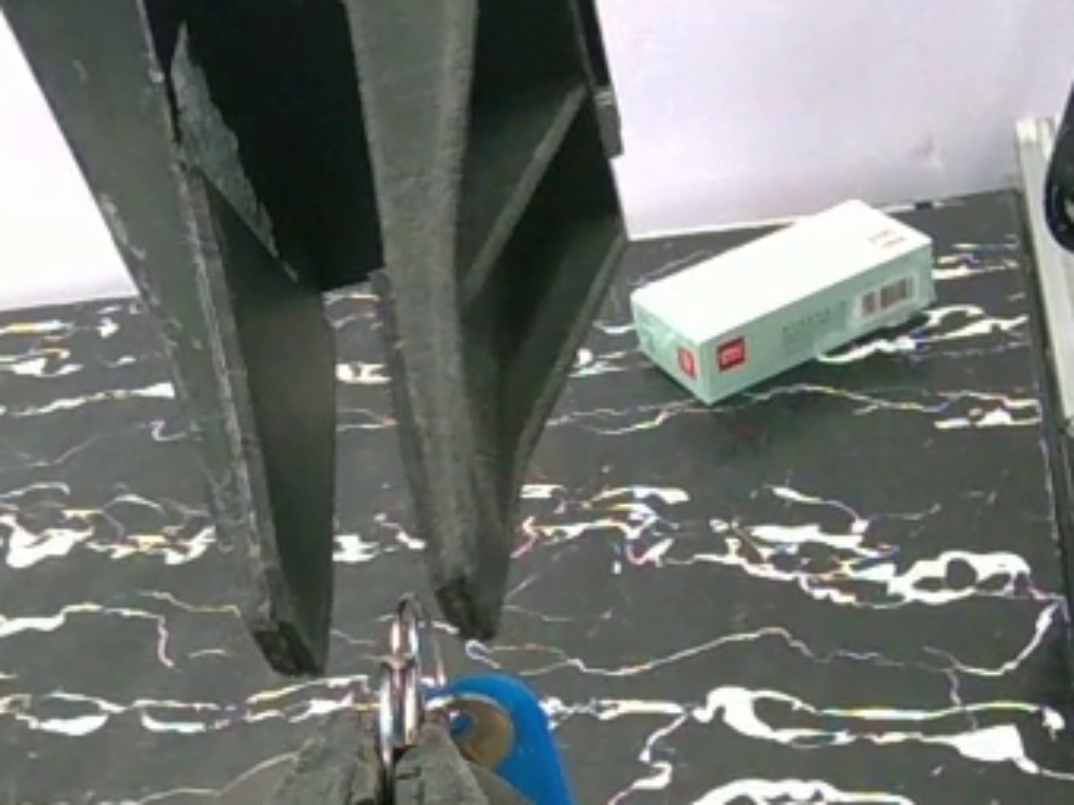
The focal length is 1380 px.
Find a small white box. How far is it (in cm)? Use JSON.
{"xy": [831, 280], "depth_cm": 56.3}
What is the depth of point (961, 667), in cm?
42.3
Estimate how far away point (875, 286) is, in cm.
56.9
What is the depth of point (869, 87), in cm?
67.8
